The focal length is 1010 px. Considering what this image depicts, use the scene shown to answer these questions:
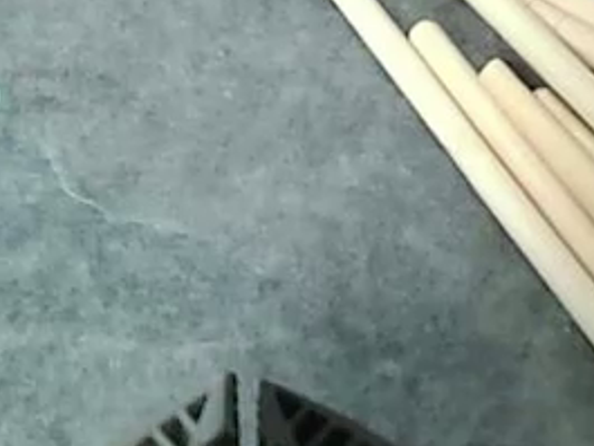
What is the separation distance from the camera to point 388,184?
0.16 m

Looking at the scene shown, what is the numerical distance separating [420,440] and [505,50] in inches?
2.49

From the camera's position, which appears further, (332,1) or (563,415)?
(332,1)

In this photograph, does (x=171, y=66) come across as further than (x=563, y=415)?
Yes

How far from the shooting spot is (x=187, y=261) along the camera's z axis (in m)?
0.16

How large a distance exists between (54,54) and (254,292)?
0.05 metres

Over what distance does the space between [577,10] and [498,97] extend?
0.062ft

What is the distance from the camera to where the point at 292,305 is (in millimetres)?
155

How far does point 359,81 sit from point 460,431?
57 mm

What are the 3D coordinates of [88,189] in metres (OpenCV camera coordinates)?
(-0.034, -0.005, 0.164)

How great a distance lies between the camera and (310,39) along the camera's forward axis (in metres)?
0.17

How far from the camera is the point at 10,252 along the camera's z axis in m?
0.16

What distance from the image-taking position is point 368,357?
0.15 meters

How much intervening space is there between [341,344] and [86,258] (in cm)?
4.3

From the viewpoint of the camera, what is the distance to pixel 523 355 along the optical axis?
0.15m

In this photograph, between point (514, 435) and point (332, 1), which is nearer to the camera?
point (514, 435)

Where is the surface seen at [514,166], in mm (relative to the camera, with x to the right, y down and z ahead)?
(33, -9, 155)

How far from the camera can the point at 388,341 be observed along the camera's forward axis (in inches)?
5.97

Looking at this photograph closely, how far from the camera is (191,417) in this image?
12.0 cm

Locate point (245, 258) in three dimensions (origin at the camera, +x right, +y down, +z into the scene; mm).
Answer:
(-8, 6, 158)
